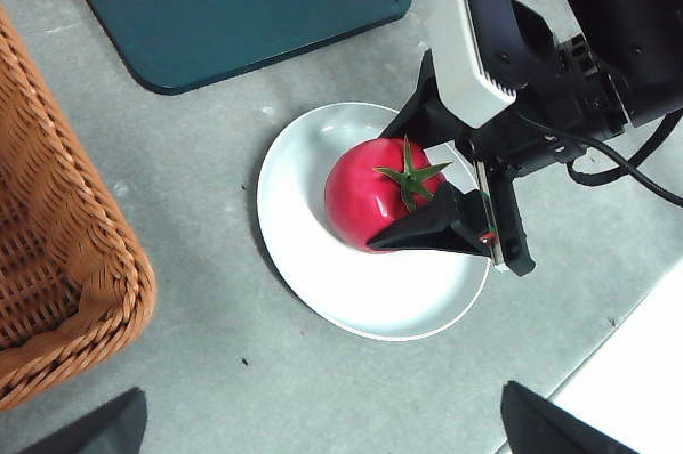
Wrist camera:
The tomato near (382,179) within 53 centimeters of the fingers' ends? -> yes
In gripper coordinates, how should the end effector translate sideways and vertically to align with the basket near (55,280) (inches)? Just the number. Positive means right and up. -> (-6.1, -1.4)
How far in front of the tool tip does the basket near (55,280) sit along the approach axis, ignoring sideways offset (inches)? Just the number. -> 6.8
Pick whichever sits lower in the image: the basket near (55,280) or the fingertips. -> the fingertips
